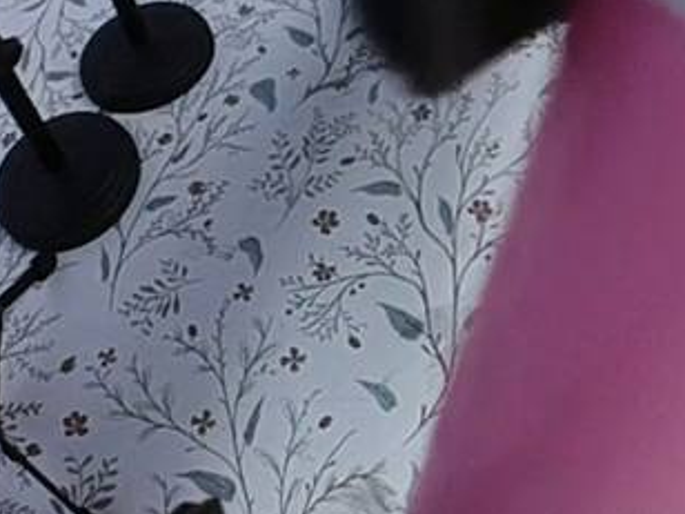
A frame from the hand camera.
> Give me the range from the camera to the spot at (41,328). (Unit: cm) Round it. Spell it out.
Forty-six centimetres
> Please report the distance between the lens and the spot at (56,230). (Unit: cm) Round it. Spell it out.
Forty-eight centimetres
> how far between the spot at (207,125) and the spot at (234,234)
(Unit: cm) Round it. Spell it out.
Ten centimetres
